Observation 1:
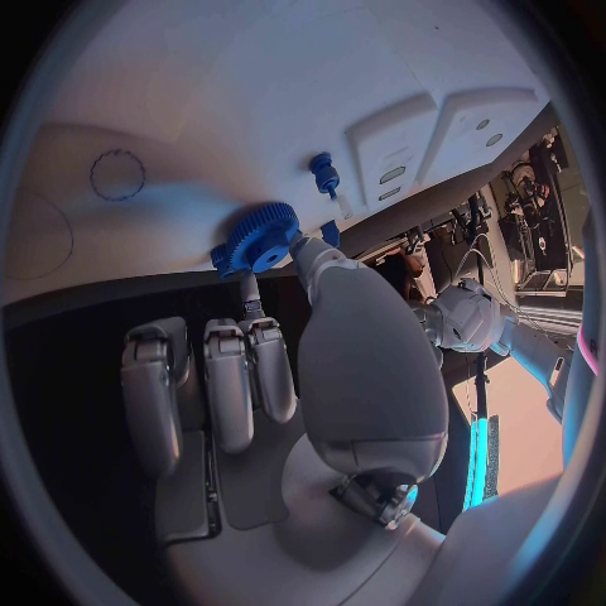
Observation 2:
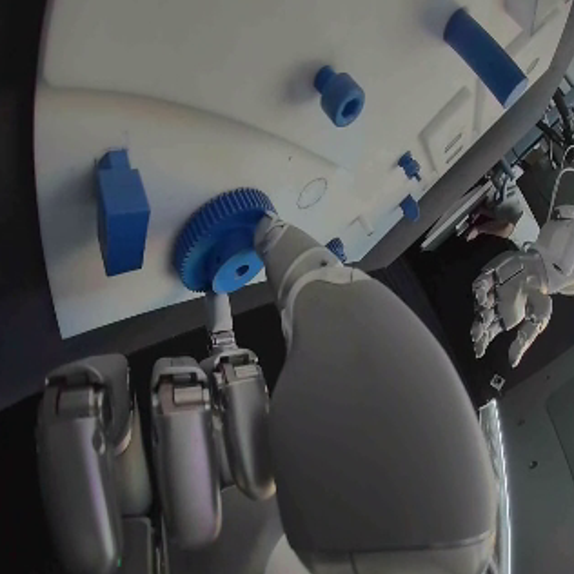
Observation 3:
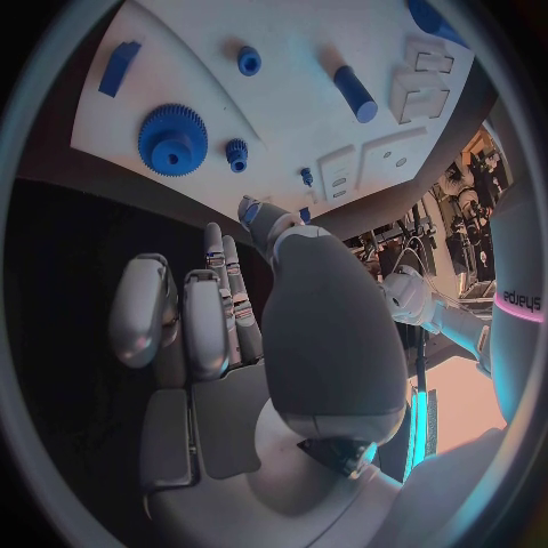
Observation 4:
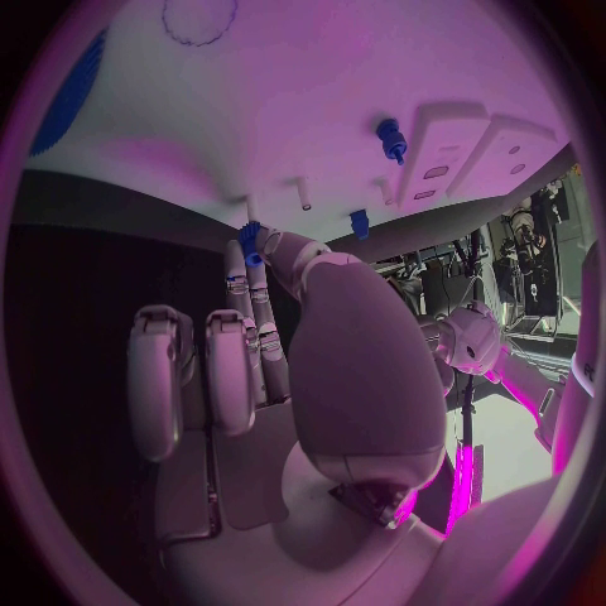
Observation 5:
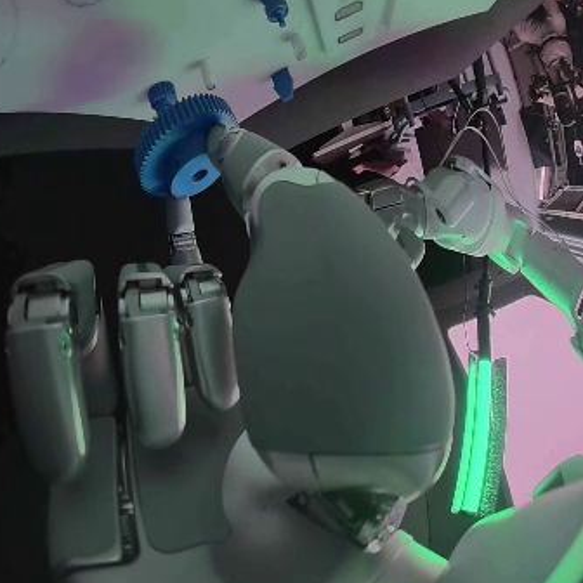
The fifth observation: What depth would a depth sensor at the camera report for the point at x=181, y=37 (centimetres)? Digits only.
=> 9.3
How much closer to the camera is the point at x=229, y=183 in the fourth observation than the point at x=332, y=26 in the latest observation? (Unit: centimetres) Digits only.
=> 3.8
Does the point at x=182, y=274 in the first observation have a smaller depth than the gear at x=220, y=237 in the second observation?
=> no
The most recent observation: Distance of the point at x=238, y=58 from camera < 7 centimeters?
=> no
